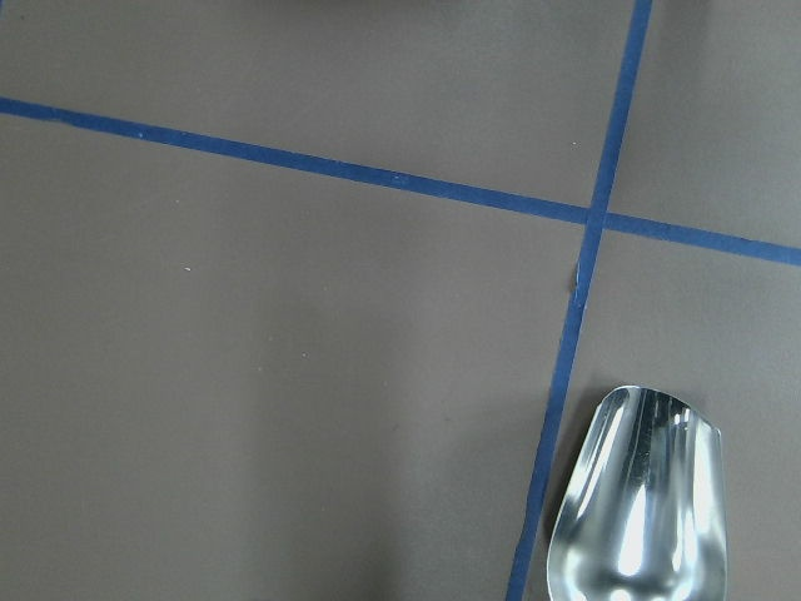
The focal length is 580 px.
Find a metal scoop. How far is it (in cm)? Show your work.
Position in the image: (638, 500)
Opposite edges: (565, 493), (722, 493)
Size in pixels = 722 − 565 = 157 px
True size ≈ 8.9 cm
Distance = focal length × true size / size in pixels = 580 × 8.9 / 157 = 32.9 cm
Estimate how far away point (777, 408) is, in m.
0.341
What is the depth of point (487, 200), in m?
0.349
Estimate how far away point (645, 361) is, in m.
0.345
